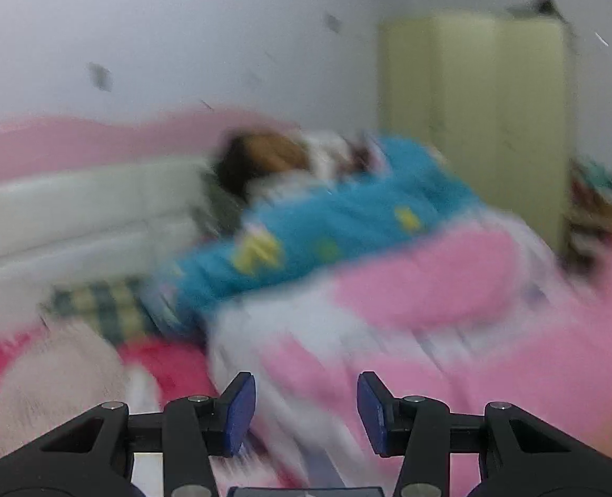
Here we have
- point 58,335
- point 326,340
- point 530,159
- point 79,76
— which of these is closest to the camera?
point 326,340

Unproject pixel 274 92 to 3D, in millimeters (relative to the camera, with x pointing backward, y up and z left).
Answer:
(-1433, 602, 121)

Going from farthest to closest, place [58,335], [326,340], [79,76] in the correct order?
[79,76] → [58,335] → [326,340]

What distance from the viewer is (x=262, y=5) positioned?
1307mm

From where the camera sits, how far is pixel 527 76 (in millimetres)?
1523

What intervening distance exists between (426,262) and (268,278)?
290mm

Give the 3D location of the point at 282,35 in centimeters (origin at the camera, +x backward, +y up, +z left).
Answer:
(-140.5, 85.4, 9.5)

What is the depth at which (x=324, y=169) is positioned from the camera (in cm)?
104.4

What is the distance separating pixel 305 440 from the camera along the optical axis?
1.446ft

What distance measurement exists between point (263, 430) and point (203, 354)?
1.051ft

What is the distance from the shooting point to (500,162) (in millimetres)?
1714

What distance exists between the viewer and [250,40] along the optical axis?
130.4 centimetres

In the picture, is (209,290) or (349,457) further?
(209,290)

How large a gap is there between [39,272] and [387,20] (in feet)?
6.66

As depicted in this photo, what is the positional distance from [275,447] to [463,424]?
0.48 meters

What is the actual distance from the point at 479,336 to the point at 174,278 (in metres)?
0.61

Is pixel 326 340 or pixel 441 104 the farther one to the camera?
pixel 441 104

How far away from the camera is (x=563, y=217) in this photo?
5.194 ft

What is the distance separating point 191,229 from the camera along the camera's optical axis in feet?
3.81

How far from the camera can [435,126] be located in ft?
6.04

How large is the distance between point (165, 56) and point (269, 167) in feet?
1.72

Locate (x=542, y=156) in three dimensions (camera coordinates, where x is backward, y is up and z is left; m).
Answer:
(-1.586, 0.463, -1.106)

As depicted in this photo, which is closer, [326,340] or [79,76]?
[326,340]
